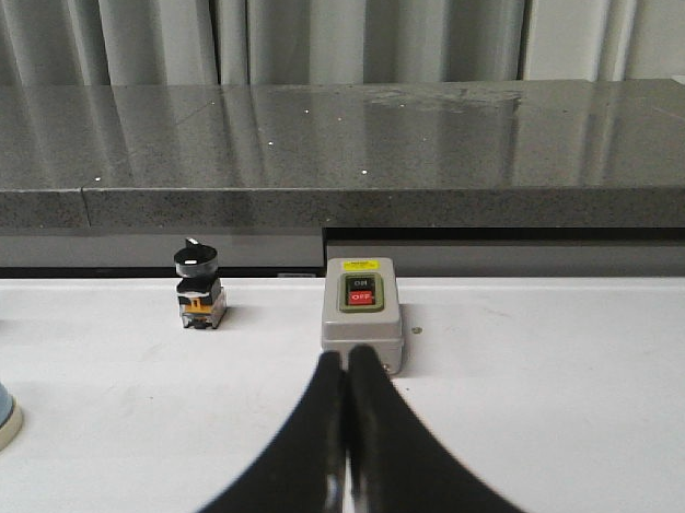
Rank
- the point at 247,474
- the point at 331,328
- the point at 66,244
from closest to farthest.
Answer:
1. the point at 247,474
2. the point at 331,328
3. the point at 66,244

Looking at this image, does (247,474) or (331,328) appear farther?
(331,328)

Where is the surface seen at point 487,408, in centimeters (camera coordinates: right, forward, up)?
(9.8, 36.8, -10.3)

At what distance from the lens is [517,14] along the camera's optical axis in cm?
100.3

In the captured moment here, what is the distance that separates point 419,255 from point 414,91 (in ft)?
1.702

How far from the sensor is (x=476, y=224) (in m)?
0.497

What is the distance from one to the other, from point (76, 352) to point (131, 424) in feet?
0.361

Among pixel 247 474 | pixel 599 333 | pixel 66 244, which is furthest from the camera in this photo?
pixel 66 244

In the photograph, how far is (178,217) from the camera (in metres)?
0.506

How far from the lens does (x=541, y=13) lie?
0.996 meters

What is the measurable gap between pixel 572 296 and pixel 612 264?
0.066 meters

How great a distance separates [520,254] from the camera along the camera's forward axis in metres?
0.524

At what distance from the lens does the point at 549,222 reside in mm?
491

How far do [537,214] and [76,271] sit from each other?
45.4cm

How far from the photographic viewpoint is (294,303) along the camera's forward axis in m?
0.495

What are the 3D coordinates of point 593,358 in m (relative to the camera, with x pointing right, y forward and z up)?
(0.190, 0.414, -0.077)

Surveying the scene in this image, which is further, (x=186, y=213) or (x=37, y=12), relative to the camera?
(x=37, y=12)

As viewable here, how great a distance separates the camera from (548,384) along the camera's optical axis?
388 millimetres

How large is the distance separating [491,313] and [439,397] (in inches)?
4.88

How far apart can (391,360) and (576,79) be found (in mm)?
875

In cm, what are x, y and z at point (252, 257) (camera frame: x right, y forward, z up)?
(-9.1, 54.1, -0.1)

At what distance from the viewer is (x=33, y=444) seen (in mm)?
349
